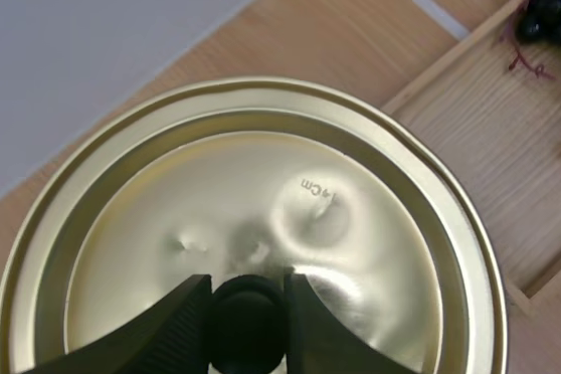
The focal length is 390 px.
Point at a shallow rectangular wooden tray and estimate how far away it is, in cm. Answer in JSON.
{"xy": [506, 130], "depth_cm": 27.7}
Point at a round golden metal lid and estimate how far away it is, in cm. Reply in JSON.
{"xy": [228, 178], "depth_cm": 14.7}
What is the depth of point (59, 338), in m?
0.140
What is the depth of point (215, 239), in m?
0.148
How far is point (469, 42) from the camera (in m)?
0.277
